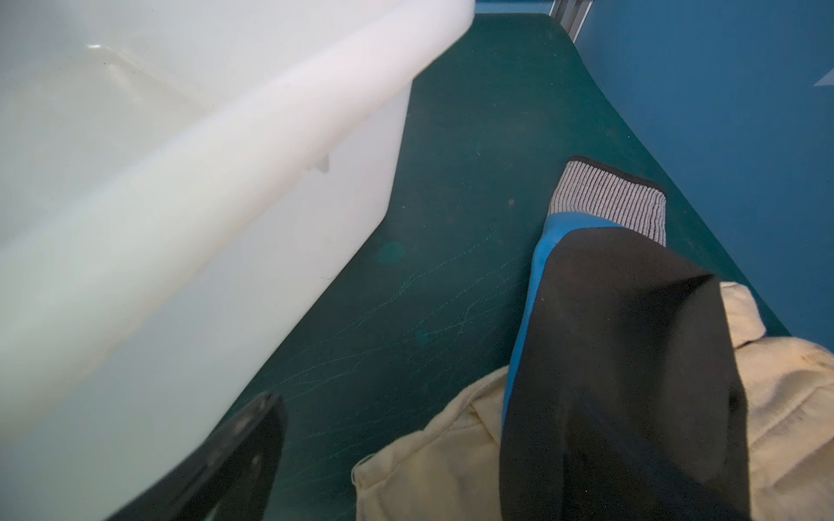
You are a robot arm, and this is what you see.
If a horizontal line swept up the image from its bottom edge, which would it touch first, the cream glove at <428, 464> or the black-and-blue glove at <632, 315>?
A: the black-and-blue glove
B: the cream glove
B
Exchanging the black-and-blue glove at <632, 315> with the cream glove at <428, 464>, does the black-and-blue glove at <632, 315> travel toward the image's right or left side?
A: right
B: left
B
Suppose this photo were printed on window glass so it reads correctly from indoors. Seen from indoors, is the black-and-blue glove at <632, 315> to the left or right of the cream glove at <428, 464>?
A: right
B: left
A
